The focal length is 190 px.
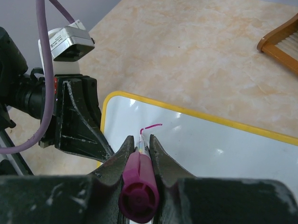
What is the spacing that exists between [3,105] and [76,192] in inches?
12.29

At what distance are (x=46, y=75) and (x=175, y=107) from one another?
0.419 feet

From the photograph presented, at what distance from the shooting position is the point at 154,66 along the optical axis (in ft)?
1.585

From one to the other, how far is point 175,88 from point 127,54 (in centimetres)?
19.3

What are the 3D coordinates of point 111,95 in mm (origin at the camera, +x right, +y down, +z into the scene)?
(-48, -21, 239)

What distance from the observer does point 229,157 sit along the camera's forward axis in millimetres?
183

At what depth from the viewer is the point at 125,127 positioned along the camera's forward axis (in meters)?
0.236

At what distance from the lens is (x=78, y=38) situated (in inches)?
8.70

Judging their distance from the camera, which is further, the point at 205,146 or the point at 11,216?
the point at 205,146

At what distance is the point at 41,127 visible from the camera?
0.567ft

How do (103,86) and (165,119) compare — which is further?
(103,86)

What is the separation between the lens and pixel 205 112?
0.389 metres

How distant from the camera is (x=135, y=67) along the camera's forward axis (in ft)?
1.643

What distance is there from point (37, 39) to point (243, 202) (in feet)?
2.291

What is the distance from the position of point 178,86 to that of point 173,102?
4.3cm

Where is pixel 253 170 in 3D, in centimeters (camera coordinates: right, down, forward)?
(9.9, 5.5, 17.5)

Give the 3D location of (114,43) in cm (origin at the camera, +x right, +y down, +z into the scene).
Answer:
(-10.5, -21.1, 57.3)

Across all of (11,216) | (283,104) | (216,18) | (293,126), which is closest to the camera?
(11,216)

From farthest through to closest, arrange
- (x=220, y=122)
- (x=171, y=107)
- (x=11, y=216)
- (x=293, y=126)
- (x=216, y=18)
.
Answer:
(x=216, y=18) > (x=293, y=126) > (x=171, y=107) > (x=220, y=122) > (x=11, y=216)

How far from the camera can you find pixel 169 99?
427 mm

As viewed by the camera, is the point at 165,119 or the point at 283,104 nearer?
the point at 165,119

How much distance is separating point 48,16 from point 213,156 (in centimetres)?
63.4

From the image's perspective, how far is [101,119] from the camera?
252mm
